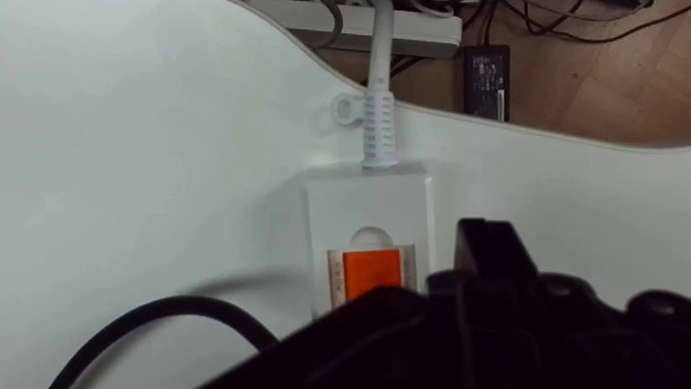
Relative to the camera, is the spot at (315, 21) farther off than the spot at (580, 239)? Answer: Yes.
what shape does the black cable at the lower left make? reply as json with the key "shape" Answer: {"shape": "curved arc"}
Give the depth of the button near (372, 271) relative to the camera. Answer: 0.236 m.
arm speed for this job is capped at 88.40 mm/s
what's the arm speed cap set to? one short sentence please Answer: the arm speed is capped at 88.40 mm/s.
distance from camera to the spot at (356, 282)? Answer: 0.237 m.
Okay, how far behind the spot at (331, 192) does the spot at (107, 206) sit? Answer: 0.043 m.
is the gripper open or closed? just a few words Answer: can't tell, too dark
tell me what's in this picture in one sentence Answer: a dark gripper is over a white surface holding a white box with an orange part and a thick white cable, with more cables and a black adapter on the wooden floor behind.
